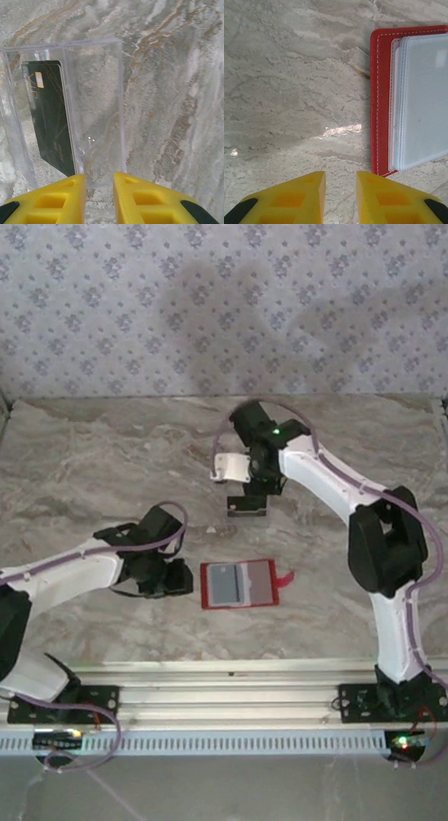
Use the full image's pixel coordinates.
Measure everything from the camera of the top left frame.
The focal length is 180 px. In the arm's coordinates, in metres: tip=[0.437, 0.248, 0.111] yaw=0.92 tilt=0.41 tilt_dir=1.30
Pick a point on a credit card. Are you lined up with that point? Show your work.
Credit card: at (53, 121)
Going straight down, the gripper lands at: (78, 148)
Gap right in the picture ≈ -0.013 m
Gap up in the picture ≈ 0.018 m
Picture right, in the arm's axes = (cos(yaw), sin(yaw)) = (cos(0.92), sin(0.92)) = (0.606, 0.796)
Picture up, in the arm's axes = (-sin(yaw), cos(yaw)) = (-0.796, 0.606)
Move = gap right × picture right + gap up × picture up = -0.013 × (0.606, 0.796) + 0.018 × (-0.796, 0.606) = (-0.022, 0.001) m
Target = tip + move = (0.437, 0.248) + (-0.022, 0.001) = (0.415, 0.249) m
Length of the move = √((-0.022)² + 0.001²) = 0.022 m
Lined up (within 0.02 m)? 0.022 ≥ 0.02, so no
